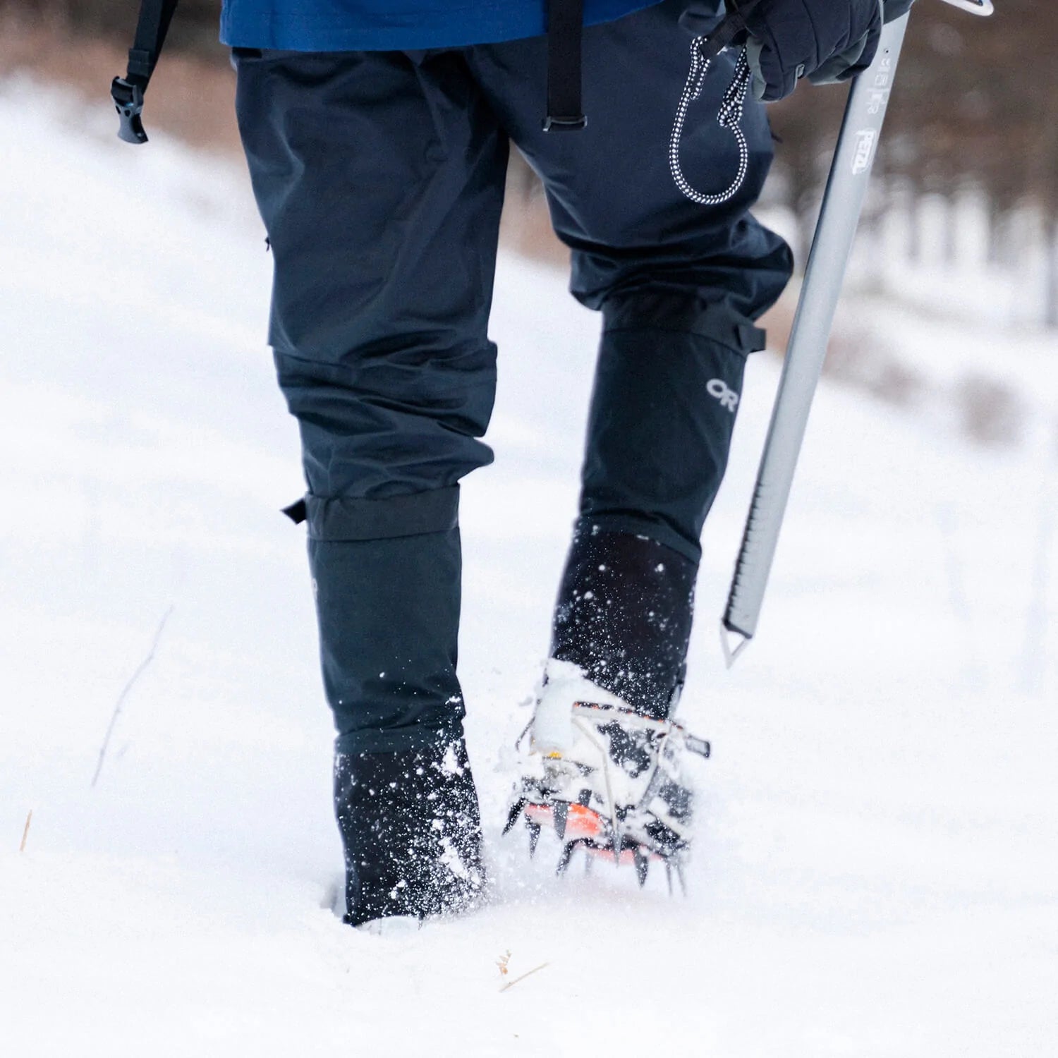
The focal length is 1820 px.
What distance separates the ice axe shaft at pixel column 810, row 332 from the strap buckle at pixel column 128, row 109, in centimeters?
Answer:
around 62.9 centimeters
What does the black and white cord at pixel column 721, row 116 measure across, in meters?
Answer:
around 0.054 meters
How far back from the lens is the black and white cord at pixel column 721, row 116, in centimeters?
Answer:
around 151.5 centimeters
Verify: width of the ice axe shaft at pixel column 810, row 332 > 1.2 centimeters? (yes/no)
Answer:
yes
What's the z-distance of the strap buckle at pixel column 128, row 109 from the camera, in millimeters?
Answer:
around 1554 millimeters
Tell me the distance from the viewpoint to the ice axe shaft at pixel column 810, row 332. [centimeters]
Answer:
around 164.3 centimeters
